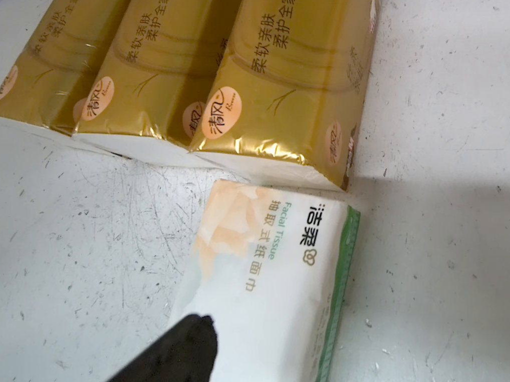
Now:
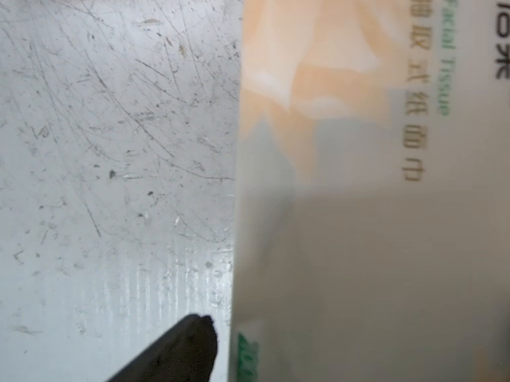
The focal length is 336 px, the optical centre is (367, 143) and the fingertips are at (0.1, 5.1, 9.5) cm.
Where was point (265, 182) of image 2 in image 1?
[192, 284]
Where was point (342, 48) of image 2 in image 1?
[235, 220]
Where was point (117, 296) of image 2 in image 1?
[117, 351]
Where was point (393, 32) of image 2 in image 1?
[258, 216]
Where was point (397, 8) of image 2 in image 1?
[264, 204]
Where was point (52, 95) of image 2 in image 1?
[130, 217]
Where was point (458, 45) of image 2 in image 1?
[286, 225]
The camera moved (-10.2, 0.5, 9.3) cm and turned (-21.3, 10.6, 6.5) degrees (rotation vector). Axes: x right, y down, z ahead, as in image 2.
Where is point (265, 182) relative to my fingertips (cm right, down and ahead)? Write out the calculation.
In image 1: (192, 284)
Lens distortion: small
Corrected for the turn = (192, 284) rotated by (21.3, -10.6, -6.5) degrees = (137, 182)
Shift in x = 137 - 265 = -128 px
Pixels from centre = 137 - 367 = -230 px
Depth = (focal length * move right - pixels from centre * move ahead) / shift = (336 * (-10.2) - (-230) * 9.3) / (-128) = (-3427.2 - (-2139)) / (-128) = -1288.2 / (-128) = 10.1 cm
Right of the camera = (x - centre x) * depth / focal length = (265 - 367) * 10.1 / 336 = -3.1 cm
Down from the camera = (y - centre y) * depth / focal length = (182 - 143) * 10.1 / 336 = 1.2 cm
From the fingertips = (right, down, depth) - fingertips = (-3.1, 1.2, 10.1) - (0.1, 5.1, 9.5) = (-3.2, -3.9, 0.6) cm
Between the fingers? no
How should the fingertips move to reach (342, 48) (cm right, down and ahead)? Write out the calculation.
In image 1: (235, 220)
Lens distortion: small
Corrected for the turn = (235, 220) rotated by (21.3, -10.6, -6.5) degrees = (164, 114)
Shift in x = 164 - 342 = -178 px
Pixels from centre = 164 - 367 = -203 px
Depth = (focal length * move right - pixels from centre * move ahead) / shift = (336 * (-10.2) - (-203) * 9.3) / (-178) = (-3427.2 - (-1887.9)) / (-178) = -1539.3 / (-178) = 8.6 cm
Right of the camera ≈ -0.6 cm
Down from the camera ≈ -2.3 cm
From the fingertips = (right, down, depth) - fingertips = (-0.6, -2.3, 8.6) - (0.1, 5.1, 9.5) = (-0.7, -7.4, -0.9) cm
Between the fingers? no
